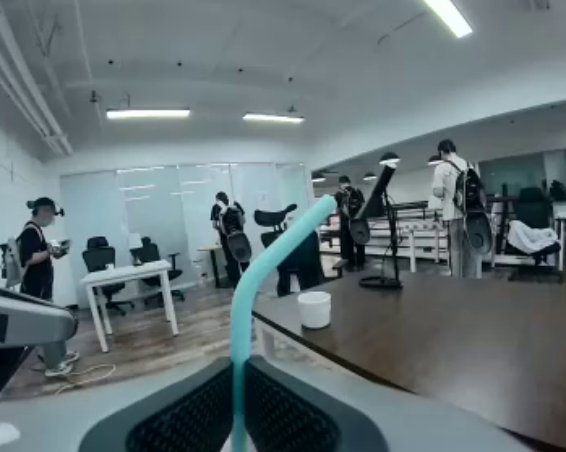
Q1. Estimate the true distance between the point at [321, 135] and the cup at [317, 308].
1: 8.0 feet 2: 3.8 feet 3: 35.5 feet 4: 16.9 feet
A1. 4

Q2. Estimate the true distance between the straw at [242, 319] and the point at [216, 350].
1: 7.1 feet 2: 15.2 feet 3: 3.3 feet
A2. 1

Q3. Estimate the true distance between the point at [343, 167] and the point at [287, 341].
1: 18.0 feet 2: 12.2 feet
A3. 1

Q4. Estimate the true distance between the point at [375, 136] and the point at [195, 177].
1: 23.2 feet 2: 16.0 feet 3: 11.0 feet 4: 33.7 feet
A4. 3

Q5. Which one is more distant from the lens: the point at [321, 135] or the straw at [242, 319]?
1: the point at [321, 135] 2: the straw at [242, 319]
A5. 1

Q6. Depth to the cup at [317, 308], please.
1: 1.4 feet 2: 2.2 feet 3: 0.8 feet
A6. 2

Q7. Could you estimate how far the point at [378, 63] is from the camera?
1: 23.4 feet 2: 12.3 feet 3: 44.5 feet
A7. 2

